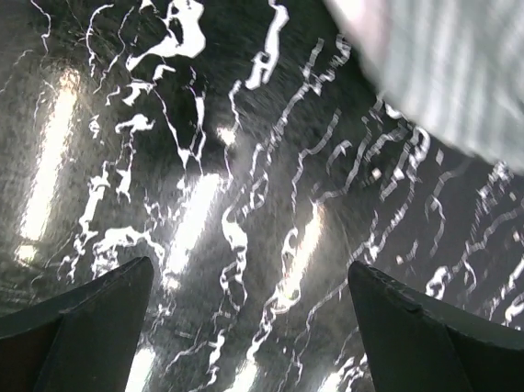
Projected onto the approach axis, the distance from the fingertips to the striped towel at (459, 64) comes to 0.183 m.
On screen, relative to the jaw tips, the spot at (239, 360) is lower.
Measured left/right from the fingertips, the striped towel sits 0.154 m to the right.
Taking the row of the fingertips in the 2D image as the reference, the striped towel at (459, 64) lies above it.
